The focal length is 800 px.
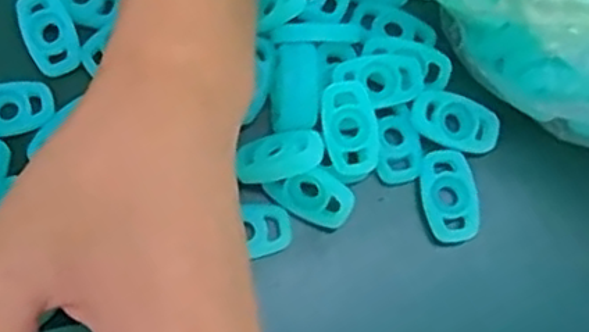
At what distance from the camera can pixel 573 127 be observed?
290mm

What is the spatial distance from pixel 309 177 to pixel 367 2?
7.4 cm

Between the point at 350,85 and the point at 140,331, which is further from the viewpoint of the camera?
the point at 350,85

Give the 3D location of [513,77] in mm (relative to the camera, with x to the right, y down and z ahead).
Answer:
(75, -31, 284)

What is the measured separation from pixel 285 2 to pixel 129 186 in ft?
0.33

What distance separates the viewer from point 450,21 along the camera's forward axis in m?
0.30

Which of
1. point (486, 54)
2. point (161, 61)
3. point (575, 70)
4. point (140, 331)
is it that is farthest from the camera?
point (486, 54)

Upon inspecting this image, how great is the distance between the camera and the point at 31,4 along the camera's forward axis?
0.28 m

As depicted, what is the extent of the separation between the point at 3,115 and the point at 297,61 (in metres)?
0.11

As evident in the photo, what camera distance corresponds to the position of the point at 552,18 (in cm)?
24.4

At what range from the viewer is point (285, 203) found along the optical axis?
279mm

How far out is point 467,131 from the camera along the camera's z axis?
29.2cm

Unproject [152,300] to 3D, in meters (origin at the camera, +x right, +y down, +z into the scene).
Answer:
(-0.035, 0.034, 0.198)

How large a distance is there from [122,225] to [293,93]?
9.4 cm

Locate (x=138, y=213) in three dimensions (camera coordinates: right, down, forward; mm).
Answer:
(-41, 12, 207)

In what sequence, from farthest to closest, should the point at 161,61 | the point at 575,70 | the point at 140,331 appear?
the point at 575,70 > the point at 161,61 > the point at 140,331

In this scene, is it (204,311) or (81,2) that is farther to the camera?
(81,2)

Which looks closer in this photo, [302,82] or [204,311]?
[204,311]

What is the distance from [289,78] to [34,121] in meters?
0.09

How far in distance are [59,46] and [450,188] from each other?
149mm

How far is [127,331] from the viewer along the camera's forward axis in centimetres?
19.7

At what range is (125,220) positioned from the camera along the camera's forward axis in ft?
0.68

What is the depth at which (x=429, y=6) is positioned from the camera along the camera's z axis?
1.009 ft
